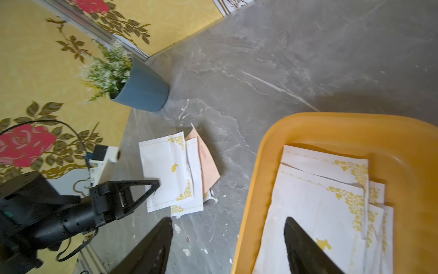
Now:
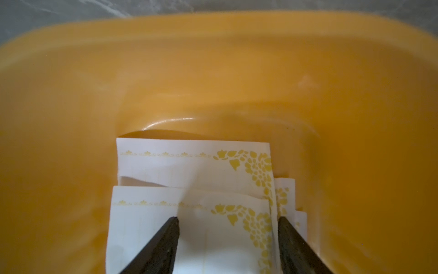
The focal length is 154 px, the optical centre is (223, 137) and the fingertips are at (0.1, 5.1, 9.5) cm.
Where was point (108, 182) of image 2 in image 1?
[278, 161]
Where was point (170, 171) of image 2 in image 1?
[306, 164]
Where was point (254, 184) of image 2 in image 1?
[355, 181]
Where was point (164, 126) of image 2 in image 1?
[309, 143]
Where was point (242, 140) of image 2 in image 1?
[351, 157]
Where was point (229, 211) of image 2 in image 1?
[337, 191]
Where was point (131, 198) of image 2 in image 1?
[286, 171]
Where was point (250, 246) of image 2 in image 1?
[348, 212]
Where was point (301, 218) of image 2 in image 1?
[388, 210]
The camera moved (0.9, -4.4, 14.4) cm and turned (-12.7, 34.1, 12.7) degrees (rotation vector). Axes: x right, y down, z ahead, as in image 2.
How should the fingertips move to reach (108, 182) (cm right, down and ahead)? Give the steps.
In image 1: (278, 161)
Lens distortion: small
With the camera's turn undone = (278, 161) rotated by (12.7, -34.1, -12.7) degrees = (184, 124)
Parallax in x = 184 - 108 = 76 px
Pixels from centre = 184 - 223 = -39 px
Depth = (focal length · move right - pixels from centre · move ahead) / parallax = (154 · 0.9 - (-39) · 14.4) / 76 = (138.6 - (-561.6)) / 76 = 700.2 / 76 = 9.2 cm
Right of the camera ≈ -7.0 cm
Down from the camera ≈ 2.5 cm
From the fingertips = (right, down, depth) - fingertips = (-7.0, 2.5, 9.2) - (0.1, 5.1, 9.5) = (-7.1, -2.6, -0.3) cm
Would closing now pinch that exact spot? no
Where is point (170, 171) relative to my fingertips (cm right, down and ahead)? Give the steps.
In image 1: (306, 164)
Lens distortion: small
With the camera's turn undone = (306, 164) rotated by (12.7, -34.1, -12.7) degrees = (207, 121)
Parallax in y = 121 - 171 = -50 px
Pixels from centre = 121 - 137 = -16 px
Depth = (focal length · move down - pixels from centre · move ahead) / parallax = (154 · (-4.4) - (-16) · 14.4) / (-50) = (-677.6 - (-230.4)) / (-50) = -447.2 / (-50) = 8.9 cm
Right of the camera ≈ -3.1 cm
Down from the camera ≈ 1.8 cm
From the fingertips = (right, down, depth) - fingertips = (-3.1, 1.8, 8.9) - (0.1, 5.1, 9.5) = (-3.2, -3.3, -0.6) cm
Would closing now pinch that exact spot? no
